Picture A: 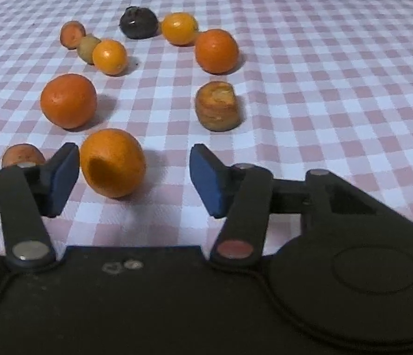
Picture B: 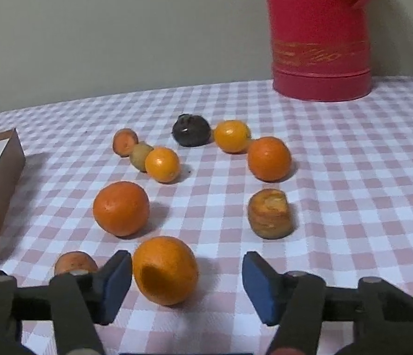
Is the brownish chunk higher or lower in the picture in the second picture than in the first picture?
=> lower
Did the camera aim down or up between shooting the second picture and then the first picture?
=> down
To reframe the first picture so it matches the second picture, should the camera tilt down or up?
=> up
